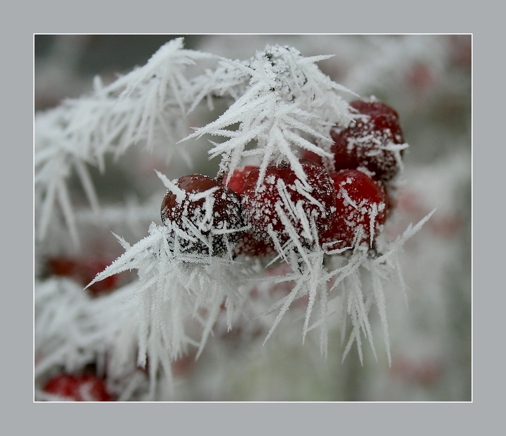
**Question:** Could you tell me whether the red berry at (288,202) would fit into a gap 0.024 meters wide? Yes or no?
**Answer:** Yes

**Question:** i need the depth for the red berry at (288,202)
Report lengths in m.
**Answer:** 0.073 meters

